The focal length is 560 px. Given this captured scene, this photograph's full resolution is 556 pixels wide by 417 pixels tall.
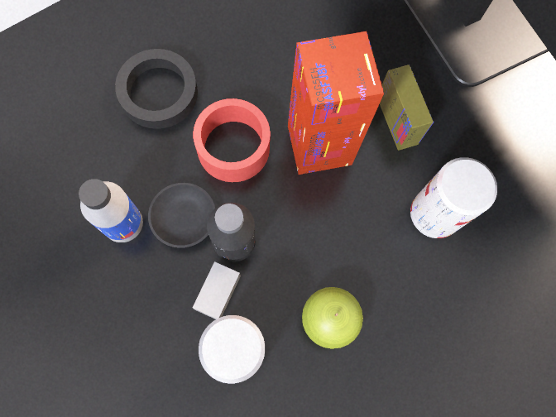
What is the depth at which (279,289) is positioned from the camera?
69.3 cm

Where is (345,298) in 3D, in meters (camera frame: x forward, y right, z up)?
(0.634, 0.076, -0.101)

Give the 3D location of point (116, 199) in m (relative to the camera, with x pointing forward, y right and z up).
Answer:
(0.610, -0.176, 0.009)

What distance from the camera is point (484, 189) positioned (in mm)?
607

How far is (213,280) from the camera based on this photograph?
0.668 m

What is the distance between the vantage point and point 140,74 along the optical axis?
76.6 cm

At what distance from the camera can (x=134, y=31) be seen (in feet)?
2.575

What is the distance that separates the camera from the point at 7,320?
674 mm

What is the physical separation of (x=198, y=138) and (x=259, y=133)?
3.46 inches

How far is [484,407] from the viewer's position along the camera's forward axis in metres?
0.662

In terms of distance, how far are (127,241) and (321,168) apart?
262 mm

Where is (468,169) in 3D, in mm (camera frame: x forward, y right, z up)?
(612, 207, 43)

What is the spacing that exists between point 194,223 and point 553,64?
545 mm

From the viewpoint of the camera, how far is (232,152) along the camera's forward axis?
0.740 m

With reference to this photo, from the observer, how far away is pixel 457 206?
60.0cm

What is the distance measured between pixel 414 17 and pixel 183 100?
1.143ft
